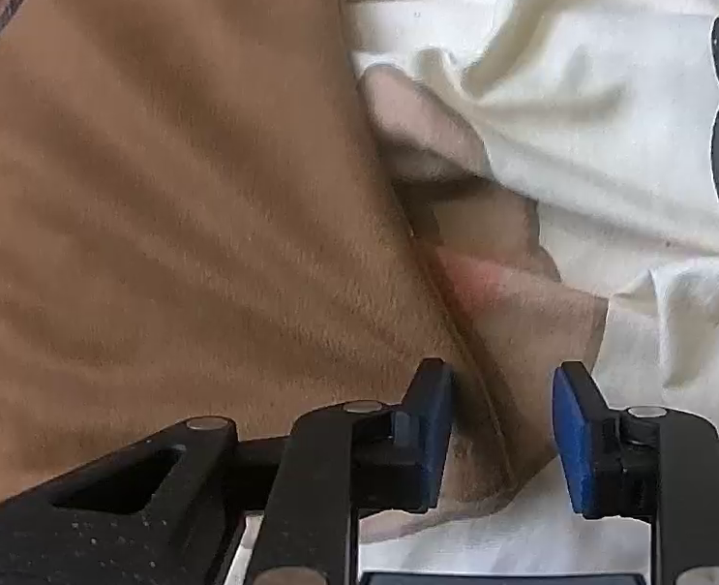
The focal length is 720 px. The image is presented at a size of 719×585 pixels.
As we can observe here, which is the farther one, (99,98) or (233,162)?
(99,98)

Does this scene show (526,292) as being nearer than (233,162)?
Yes

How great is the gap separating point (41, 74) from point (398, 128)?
189 millimetres

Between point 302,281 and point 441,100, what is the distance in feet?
0.205

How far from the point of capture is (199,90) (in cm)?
23.3

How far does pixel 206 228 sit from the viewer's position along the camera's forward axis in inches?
8.70

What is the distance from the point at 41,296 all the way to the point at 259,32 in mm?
129

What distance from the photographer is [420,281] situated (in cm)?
18.5

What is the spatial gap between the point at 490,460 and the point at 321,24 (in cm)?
13.7

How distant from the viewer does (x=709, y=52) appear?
15.4 cm

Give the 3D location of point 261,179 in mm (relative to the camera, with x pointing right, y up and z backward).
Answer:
(-30, 33, -212)

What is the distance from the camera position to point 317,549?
67mm

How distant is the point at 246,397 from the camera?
195 millimetres

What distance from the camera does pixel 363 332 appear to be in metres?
0.189

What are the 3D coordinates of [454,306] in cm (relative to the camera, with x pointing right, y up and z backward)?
(2.5, -0.4, -19.0)

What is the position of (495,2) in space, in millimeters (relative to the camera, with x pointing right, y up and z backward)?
(35, 78, -181)

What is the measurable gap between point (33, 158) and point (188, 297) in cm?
10.9

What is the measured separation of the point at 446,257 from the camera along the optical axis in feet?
0.628

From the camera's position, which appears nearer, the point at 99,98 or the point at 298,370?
the point at 298,370

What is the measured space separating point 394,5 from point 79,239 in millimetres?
139

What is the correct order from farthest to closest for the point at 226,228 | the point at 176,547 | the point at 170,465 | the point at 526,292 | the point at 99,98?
the point at 99,98 > the point at 226,228 > the point at 526,292 > the point at 170,465 > the point at 176,547

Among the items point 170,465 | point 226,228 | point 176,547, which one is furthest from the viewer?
point 226,228

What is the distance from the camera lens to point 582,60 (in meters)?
0.171
